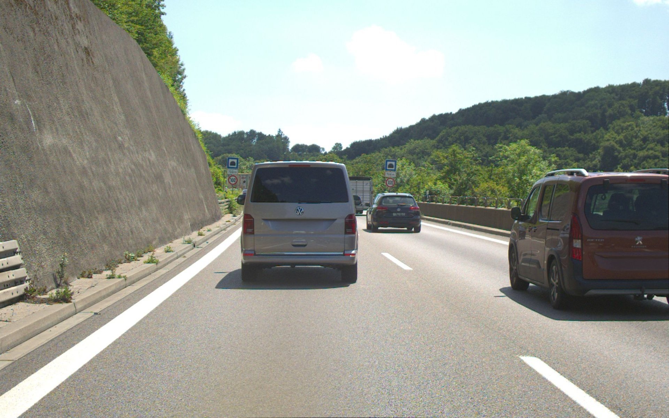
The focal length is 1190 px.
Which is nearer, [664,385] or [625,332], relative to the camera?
[664,385]

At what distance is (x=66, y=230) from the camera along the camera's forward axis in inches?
686

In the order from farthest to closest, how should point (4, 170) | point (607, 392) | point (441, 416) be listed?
1. point (4, 170)
2. point (607, 392)
3. point (441, 416)

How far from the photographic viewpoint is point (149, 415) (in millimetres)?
8054

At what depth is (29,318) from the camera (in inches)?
504

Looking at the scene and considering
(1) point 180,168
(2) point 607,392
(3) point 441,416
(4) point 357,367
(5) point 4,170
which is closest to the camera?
(3) point 441,416

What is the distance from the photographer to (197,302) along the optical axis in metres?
16.1

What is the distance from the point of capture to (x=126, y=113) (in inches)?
1070

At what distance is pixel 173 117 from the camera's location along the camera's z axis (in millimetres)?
38094

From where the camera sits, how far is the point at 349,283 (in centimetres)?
1933

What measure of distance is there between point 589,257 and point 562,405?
232 inches

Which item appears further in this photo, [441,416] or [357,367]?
[357,367]

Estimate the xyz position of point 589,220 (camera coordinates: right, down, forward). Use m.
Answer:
(3.09, 0.18, 14.38)

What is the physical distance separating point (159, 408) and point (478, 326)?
19.8 feet

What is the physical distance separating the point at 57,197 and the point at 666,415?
442 inches

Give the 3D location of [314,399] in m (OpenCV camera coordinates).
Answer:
(-0.13, 1.42, 8.77)

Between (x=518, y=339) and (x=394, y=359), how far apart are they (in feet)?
6.85

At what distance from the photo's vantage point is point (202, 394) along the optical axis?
886 centimetres

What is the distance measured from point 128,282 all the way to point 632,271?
24.5 ft

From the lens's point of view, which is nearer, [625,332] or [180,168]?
[625,332]

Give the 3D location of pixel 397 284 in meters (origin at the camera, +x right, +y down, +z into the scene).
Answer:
(1.07, 1.30, 19.62)

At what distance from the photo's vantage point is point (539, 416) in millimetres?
8223

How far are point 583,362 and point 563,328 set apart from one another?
8.65 feet
